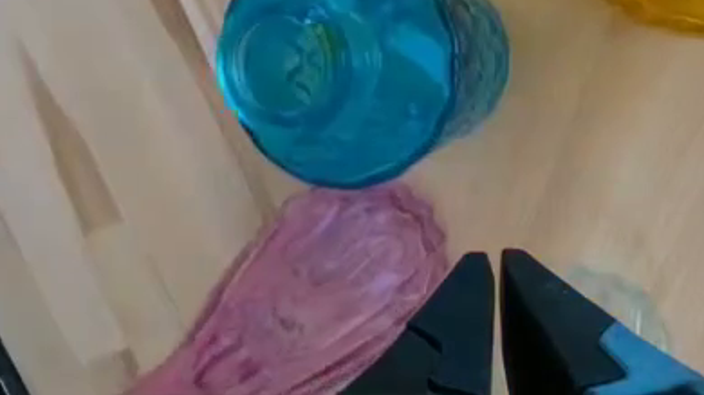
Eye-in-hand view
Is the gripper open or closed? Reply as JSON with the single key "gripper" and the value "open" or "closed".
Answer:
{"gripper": "closed"}
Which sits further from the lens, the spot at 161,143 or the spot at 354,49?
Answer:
the spot at 161,143
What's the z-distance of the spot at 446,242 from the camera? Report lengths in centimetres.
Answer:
23.1 cm
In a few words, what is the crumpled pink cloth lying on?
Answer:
A light wooden surface
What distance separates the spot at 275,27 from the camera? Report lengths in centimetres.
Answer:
12.6 cm
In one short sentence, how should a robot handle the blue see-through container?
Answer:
Grip it gently but securely, since it may be breakable glass.
